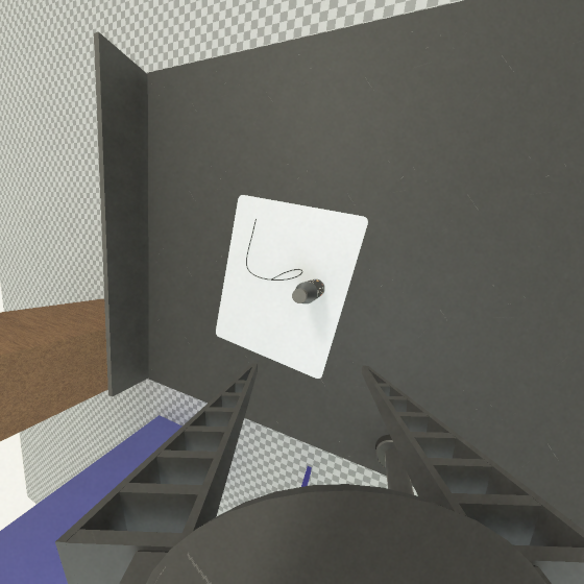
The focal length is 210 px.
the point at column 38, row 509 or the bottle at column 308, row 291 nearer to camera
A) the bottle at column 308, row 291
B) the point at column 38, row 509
A
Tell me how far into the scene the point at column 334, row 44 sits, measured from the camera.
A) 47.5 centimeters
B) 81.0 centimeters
A
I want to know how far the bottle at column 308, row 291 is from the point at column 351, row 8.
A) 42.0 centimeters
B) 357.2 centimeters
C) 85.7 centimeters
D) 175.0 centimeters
D
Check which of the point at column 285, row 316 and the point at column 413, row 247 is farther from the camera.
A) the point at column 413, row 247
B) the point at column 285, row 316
B
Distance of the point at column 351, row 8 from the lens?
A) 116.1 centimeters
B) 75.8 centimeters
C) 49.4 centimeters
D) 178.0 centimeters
A
